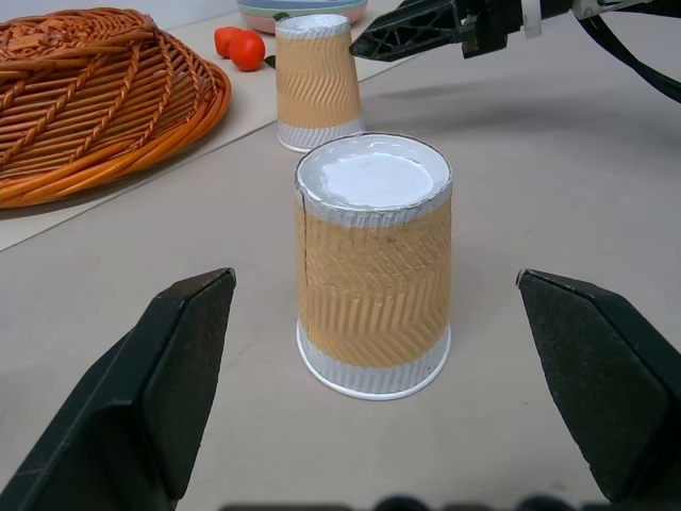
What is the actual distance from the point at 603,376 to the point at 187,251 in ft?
0.731

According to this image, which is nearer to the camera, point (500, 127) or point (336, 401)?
point (336, 401)

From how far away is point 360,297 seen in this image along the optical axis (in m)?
0.150

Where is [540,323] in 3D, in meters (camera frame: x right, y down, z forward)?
(0.044, 0.015, 0.095)

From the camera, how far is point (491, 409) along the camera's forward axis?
0.163 metres

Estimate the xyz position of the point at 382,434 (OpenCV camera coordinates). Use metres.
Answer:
(0.015, 0.067, 0.159)

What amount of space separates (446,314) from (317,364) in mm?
58

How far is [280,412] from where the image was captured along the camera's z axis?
0.555ft

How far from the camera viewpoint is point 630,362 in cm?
6.7

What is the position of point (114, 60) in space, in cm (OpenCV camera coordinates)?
(-16.5, -14.2, 30.1)

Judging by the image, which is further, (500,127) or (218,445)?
(500,127)

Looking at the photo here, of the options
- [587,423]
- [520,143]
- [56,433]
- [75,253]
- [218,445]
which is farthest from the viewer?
[520,143]

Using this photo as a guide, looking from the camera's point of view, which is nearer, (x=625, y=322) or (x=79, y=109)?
(x=625, y=322)

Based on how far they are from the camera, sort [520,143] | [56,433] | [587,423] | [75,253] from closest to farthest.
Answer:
[56,433] < [587,423] < [75,253] < [520,143]

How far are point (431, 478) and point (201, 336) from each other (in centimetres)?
10.8

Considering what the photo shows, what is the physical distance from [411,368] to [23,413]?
0.532 ft

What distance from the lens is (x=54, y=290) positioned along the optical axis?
22.9cm

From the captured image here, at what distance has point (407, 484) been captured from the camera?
14.5 centimetres

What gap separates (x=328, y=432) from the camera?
0.162m

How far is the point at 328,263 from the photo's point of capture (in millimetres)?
149

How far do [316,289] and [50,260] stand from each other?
0.187 m

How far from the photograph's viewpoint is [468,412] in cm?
16.2

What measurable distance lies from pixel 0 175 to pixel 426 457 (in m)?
0.303
